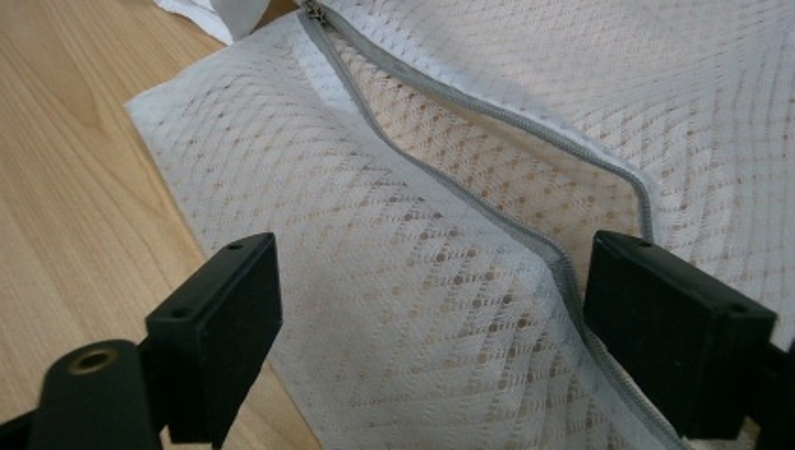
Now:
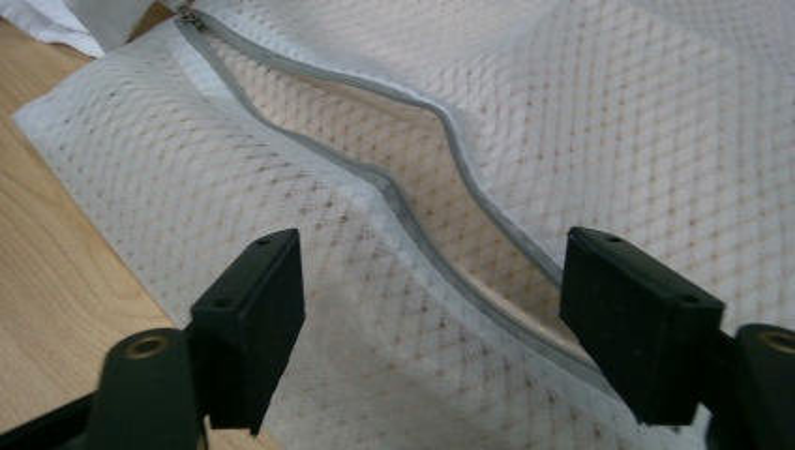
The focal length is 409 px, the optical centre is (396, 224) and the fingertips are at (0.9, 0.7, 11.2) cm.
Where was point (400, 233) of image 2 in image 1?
[564, 317]
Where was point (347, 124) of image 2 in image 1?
[493, 166]
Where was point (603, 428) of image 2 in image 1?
out of view
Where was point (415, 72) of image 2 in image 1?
[565, 108]
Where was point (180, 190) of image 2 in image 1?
[295, 206]
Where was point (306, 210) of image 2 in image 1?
[444, 257]
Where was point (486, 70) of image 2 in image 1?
[673, 125]
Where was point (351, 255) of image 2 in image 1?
[495, 320]
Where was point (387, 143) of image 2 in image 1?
[540, 197]
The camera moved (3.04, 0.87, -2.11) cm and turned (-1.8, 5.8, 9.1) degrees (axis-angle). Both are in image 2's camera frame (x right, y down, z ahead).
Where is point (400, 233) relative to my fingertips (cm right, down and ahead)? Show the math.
Match in image 1: (564, 317)
Lens distortion: small
With the camera's turn undone = (564, 317) rotated by (1.8, -5.8, -9.1) degrees = (528, 277)
Disparity in x = 528 - 400 = 128 px
Pixels from centre = 528 - 396 = 132 px
Depth = (focal length × move right - pixels from centre × move ahead) / disparity = (409 × 3.04 - 132 × (-2.11)) / 128 = (1243.36 - (-278.52)) / 128 = 1521.88 / 128 = 11.9 cm
Right of the camera = (x - centre x) × depth / focal length = (400 - 396) × 11.9 / 409 = 0.1 cm
Down from the camera = (y - centre y) × depth / focal length = (233 - 224) × 11.9 / 409 = 0.3 cm
Offset = (right, down, depth) - fingertips = (0.1, 0.3, 11.9) - (0.9, 0.7, 11.2) = (-0.8, -0.4, 0.7) cm
Between the fingers? maybe
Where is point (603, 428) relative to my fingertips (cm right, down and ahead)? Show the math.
Match in image 1: out of view, so can't triangulate
Depth ≈ 10.8 cm
Right of the camera = (x - centre x) × depth / focal length = (603 - 396) × 10.8 / 409 = 5.5 cm
Down from the camera = (y - centre y) × depth / focal length = (428 - 224) × 10.8 / 409 = 5.4 cm
Offset = (right, down, depth) - fingertips = (5.5, 5.4, 10.8) - (0.9, 0.7, 11.2) = (4.6, 4.7, -0.4) cm
Between the fingers? no
